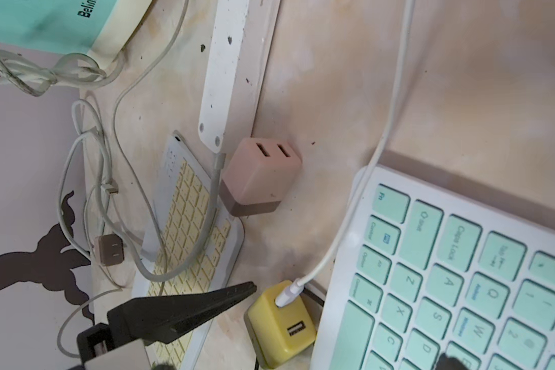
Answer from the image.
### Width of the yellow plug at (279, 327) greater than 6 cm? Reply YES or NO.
NO.

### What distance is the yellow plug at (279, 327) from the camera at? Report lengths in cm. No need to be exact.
The camera is 22 cm from the yellow plug at (279, 327).

